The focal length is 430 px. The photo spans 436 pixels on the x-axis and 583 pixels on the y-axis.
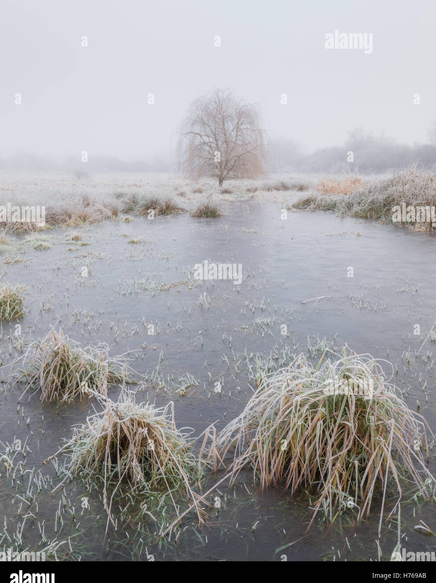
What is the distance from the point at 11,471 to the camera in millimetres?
2869

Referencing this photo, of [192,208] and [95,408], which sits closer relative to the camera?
[95,408]

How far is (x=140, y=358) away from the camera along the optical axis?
4685 millimetres

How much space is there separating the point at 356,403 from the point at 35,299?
551 cm

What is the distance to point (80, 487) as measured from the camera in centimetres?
274

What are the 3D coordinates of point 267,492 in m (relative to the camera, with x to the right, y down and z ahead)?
(0.31, 1.27, 2.70)

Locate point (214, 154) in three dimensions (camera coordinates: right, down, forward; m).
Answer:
(-0.22, -7.85, 24.50)

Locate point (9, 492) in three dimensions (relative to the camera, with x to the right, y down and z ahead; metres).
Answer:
(-1.31, 1.26, 2.69)

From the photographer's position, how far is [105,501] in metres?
2.54

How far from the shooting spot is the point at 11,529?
2417mm

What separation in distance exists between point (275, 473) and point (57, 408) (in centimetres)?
202

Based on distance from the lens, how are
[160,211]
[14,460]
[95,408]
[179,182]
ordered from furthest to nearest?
[179,182] → [160,211] → [95,408] → [14,460]

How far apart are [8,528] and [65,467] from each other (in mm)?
530

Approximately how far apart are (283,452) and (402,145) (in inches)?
2137

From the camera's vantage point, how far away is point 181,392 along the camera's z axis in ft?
12.8

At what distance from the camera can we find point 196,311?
6214 millimetres

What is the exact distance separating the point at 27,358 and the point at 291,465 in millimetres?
3220

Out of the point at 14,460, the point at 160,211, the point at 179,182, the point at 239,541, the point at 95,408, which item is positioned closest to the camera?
the point at 239,541

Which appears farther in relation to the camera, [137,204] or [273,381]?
[137,204]

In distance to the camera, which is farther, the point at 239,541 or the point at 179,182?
the point at 179,182

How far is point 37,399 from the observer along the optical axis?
388cm

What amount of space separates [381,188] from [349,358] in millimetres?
14192

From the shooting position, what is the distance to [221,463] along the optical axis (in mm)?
2910
